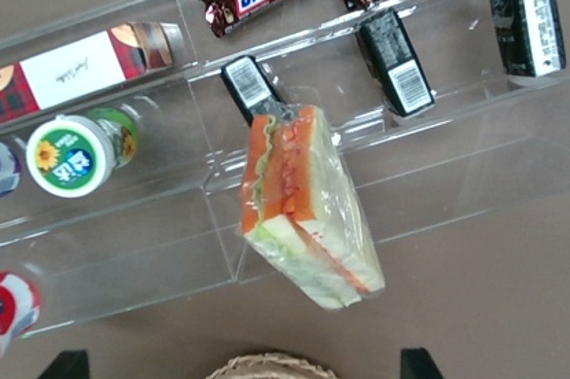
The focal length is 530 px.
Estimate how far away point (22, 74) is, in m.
0.41
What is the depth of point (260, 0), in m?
0.45
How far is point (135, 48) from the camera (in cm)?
40.1
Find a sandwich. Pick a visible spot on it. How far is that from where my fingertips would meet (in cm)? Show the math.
Where the fingertips would meet: at (250, 354), depth ≈ 15.5 cm
Sandwich: at (306, 206), depth ≈ 26.8 cm
Forward = object depth - fingertip depth = 26.8 - 15.5 = 11.3 cm
Right of the fingertips ≈ 2.2 cm
Down from the fingertips ≈ -3.6 cm
Distance = sqrt(forward^2 + right^2 + down^2) = sqrt(11.3^2 + 2.2^2 + (-3.6)^2) = 12.1 cm
